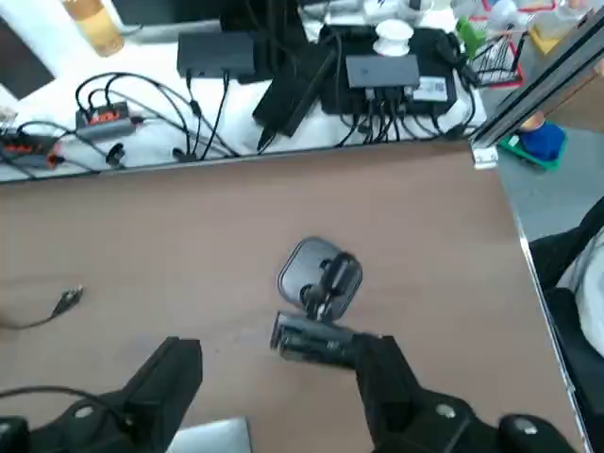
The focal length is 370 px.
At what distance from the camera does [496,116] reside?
2.142 ft

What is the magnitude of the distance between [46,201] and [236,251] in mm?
340

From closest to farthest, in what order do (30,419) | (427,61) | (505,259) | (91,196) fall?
1. (30,419)
2. (91,196)
3. (505,259)
4. (427,61)

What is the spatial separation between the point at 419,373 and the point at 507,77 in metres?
1.42

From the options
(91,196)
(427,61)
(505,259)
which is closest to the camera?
(91,196)

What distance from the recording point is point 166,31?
2.439 ft

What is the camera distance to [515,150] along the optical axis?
1.64m

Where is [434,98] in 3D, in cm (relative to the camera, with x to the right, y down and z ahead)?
(25.2, -25.7, 70.7)

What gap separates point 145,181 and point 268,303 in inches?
12.21

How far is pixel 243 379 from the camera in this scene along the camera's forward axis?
58.0cm

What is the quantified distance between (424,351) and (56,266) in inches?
24.90

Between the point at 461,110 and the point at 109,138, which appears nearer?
the point at 109,138

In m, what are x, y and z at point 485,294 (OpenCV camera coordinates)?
(0.326, 0.117, 0.656)

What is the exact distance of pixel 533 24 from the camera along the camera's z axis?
175.0 cm

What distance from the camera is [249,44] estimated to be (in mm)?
724

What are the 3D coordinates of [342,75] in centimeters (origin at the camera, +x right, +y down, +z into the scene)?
(7.0, -29.2, 68.6)

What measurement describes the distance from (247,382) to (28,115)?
625mm

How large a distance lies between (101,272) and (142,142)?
248mm

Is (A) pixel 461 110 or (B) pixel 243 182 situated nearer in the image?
(B) pixel 243 182

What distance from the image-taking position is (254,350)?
594mm

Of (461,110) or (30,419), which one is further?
(461,110)

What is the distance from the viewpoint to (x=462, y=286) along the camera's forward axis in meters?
0.66

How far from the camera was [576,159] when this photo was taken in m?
1.72
